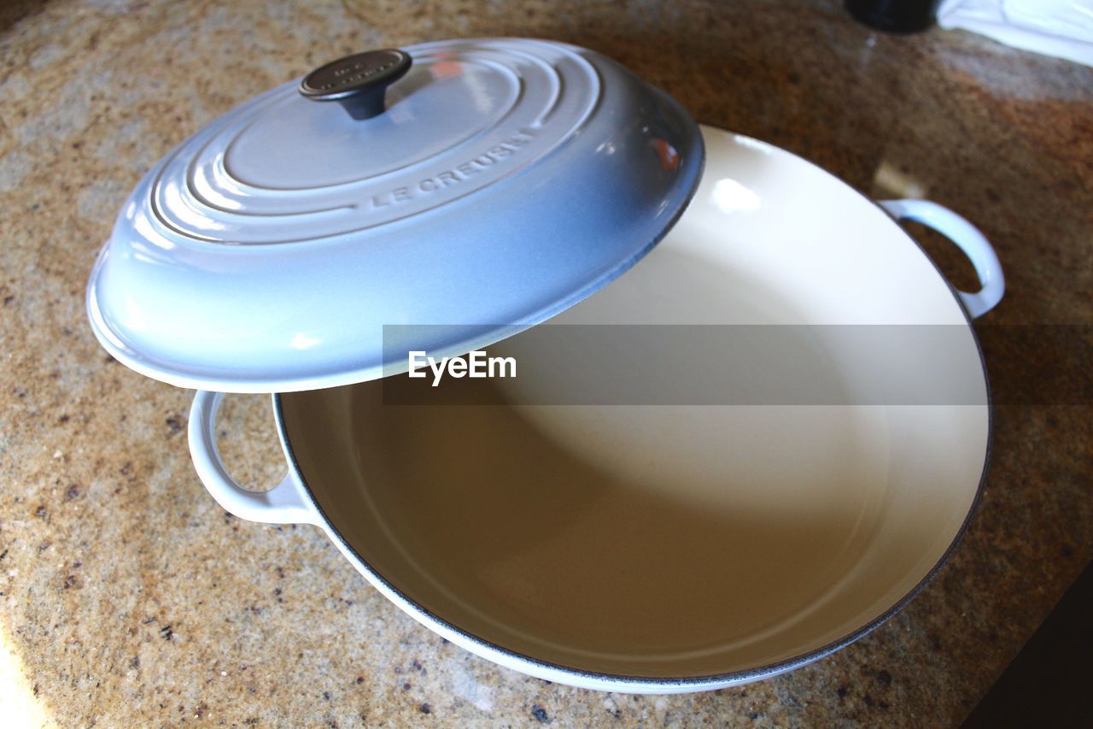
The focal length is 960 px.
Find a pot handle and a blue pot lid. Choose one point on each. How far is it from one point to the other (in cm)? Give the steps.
Pot handle: at (229, 488), depth ≈ 40.3 cm
Blue pot lid: at (389, 214), depth ≈ 38.7 cm
Difference in the image plane ≈ 13.2 cm
Depth difference = 40.3 − 38.7 = 1.6 cm
Straight-line distance = √(difference in the image plane² + depth difference²) = √(13.2² + 1.6²) = 13.3 cm
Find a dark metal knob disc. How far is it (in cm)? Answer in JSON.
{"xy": [358, 80], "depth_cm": 41.7}
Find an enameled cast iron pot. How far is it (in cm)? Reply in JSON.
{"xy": [640, 482], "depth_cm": 46.8}
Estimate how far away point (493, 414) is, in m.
0.499
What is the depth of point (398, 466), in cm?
47.1
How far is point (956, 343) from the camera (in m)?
0.468
